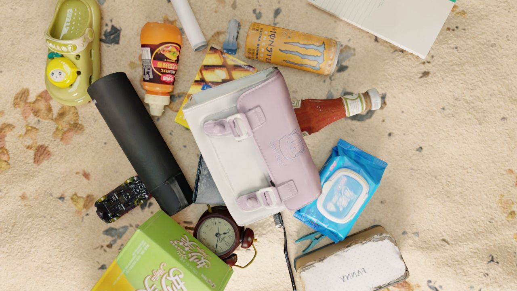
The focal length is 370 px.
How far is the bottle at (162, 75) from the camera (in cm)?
60.9
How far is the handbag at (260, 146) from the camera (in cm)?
53.7
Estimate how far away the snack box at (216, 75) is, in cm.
61.8
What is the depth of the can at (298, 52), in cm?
59.5
